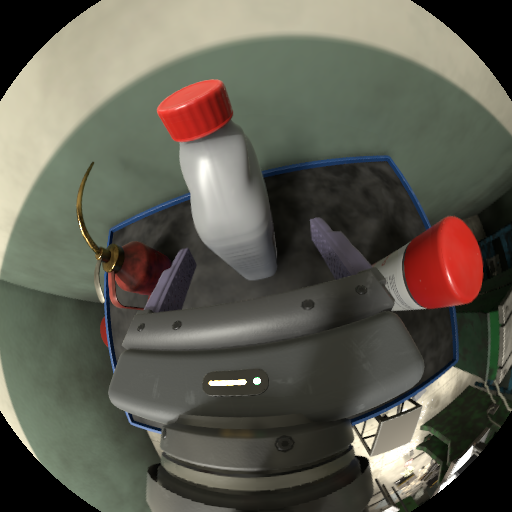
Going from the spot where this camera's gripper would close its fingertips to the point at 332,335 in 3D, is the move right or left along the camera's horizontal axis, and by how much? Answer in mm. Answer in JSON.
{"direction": "right", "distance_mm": 28}

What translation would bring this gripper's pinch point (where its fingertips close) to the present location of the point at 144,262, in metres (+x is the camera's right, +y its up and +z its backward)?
(-0.147, -0.020, -0.062)

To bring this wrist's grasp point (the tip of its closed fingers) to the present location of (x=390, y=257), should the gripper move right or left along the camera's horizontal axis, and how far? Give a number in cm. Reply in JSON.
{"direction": "right", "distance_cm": 13.8}

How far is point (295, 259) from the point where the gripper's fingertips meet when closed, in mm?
125

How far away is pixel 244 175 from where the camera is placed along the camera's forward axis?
0.320 feet

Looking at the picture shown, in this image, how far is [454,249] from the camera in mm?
65

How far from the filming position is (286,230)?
0.274 m

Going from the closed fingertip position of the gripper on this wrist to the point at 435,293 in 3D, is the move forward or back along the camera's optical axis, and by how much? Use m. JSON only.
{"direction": "back", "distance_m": 0.075}

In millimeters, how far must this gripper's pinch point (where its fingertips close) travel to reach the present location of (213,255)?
143

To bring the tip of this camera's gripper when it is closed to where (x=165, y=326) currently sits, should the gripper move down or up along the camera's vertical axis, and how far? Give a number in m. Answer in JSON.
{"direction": "down", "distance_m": 0.040}

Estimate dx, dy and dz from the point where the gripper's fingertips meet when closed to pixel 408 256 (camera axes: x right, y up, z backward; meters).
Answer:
(0.126, -0.011, 0.046)

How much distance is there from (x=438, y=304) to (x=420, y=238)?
0.052 meters

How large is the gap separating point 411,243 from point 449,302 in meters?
0.059

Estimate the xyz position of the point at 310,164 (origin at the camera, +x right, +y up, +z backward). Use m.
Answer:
(0.102, 0.170, -0.296)

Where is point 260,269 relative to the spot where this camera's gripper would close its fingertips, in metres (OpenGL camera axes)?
(0.010, -0.026, -0.045)

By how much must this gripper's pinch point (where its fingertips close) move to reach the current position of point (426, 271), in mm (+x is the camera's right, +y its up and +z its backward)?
(121, -22, 69)

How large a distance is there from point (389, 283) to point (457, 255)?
75 millimetres

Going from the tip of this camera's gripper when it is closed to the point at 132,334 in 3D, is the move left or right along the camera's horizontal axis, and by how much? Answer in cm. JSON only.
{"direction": "left", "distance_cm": 5.0}

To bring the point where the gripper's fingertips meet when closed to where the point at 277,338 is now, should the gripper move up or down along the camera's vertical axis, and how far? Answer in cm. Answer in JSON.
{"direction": "down", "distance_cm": 3.6}

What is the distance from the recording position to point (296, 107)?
0.189m
